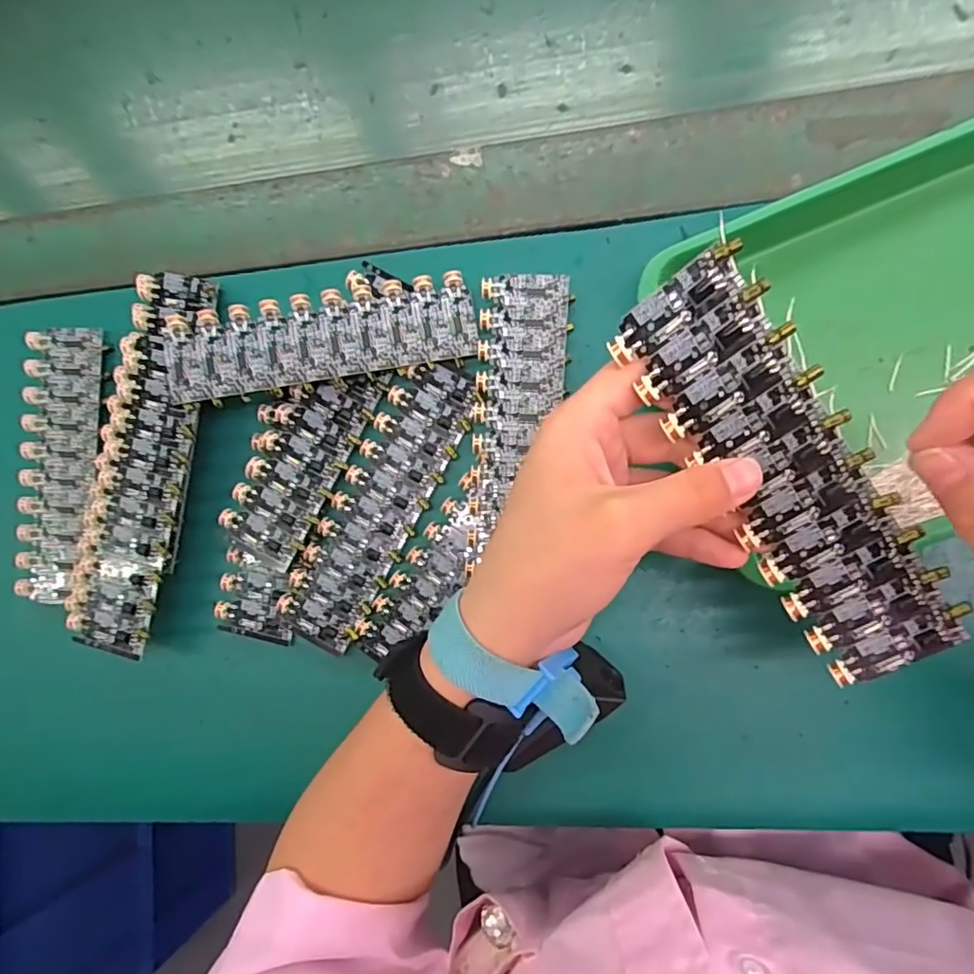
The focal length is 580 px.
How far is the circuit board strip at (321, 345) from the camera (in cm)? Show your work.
Edge pixels: (165, 359), (473, 305)
Physical size ≈ 15.8 cm
Size in pixels = sqrt((473 - 165)^2 + (359 - 305)^2) = 313 px
Depth = focal length * physical size / size in pixels = 580 * 15.8 / 313 = 29.3 cm
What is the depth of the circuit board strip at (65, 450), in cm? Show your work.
Edge pixels: (65, 328), (48, 605)
Physical size ≈ 15.7 cm
Size in pixels = sqrt((65 - 48)^2 + (605 - 328)^2) = 278 px
Depth = focal length * physical size / size in pixels = 580 * 15.7 / 278 = 32.8 cm
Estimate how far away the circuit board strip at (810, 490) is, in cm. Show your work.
Edge pixels: (667, 281), (916, 662)
Physical size ≈ 15.2 cm
Size in pixels = sqrt((916 - 667)^2 + (662 - 281)^2) = 455 px
Depth = focal length * physical size / size in pixels = 580 * 15.2 / 455 = 19.4 cm
